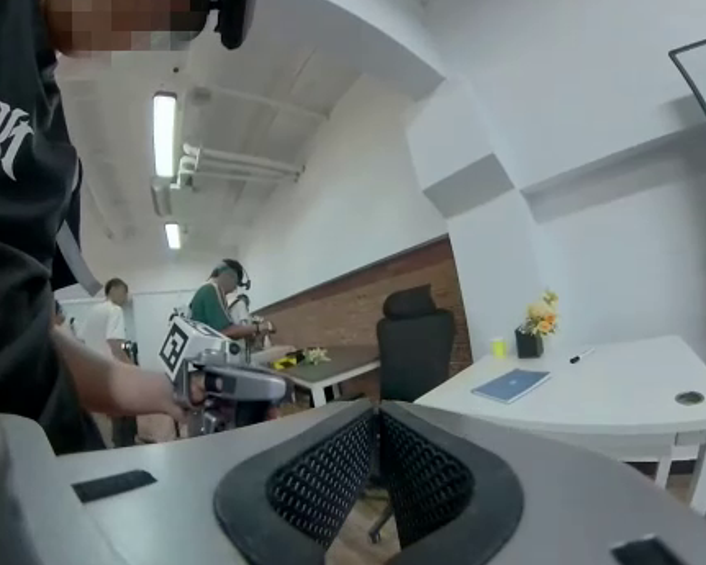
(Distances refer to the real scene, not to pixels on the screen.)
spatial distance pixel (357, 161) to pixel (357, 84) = 0.73 m
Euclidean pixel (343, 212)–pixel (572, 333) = 1.78 m
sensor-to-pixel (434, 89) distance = 1.02 m
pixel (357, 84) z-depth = 1.77 m
